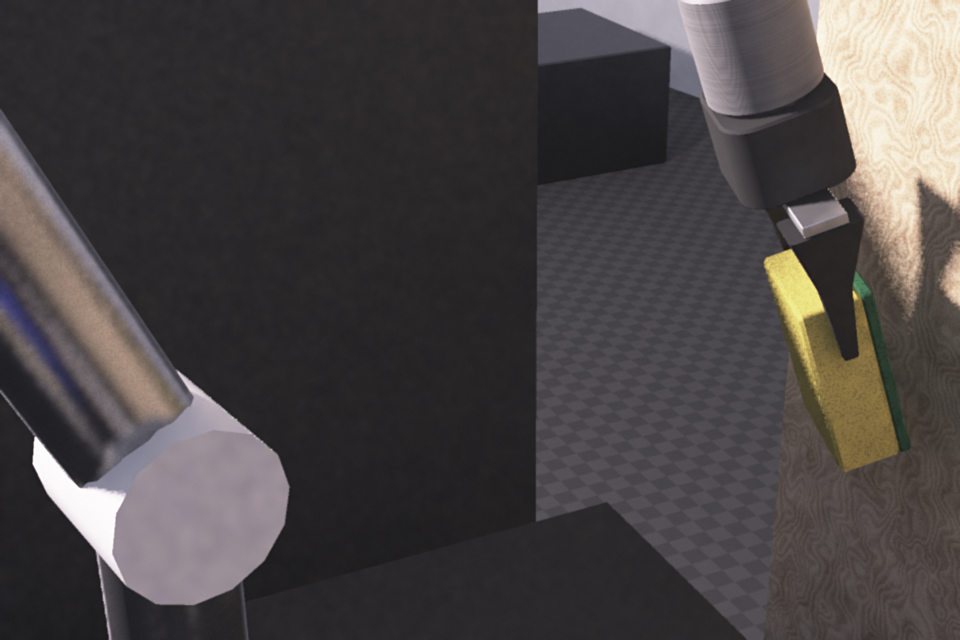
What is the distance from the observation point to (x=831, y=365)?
724 mm

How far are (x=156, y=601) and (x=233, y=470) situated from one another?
0.176 feet

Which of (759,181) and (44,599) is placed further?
(44,599)

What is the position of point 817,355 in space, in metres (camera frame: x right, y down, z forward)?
(0.168, 0.018, 0.720)

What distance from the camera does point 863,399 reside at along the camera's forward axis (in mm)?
736

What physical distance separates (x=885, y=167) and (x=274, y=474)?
0.414m

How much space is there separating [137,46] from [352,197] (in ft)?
0.505

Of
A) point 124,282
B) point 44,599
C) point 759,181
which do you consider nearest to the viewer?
point 759,181

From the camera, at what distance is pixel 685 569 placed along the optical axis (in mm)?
2020

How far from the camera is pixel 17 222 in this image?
445mm

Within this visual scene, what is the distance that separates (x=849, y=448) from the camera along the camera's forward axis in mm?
750

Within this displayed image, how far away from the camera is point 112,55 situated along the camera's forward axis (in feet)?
2.466

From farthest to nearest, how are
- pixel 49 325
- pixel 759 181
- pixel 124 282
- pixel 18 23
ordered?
pixel 124 282 → pixel 18 23 → pixel 759 181 → pixel 49 325

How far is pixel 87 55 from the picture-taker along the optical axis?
0.746 m

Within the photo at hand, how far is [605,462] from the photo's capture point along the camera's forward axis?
2282 millimetres

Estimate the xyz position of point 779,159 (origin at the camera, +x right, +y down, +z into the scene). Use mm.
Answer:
(137, -74, 664)

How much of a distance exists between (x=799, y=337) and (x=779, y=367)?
1.875 metres

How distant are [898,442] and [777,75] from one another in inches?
8.60

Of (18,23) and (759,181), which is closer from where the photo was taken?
(759,181)

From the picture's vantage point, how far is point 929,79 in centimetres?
73.7

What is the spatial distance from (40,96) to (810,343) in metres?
0.410

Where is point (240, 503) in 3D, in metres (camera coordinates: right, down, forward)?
(-0.086, 0.066, 0.517)
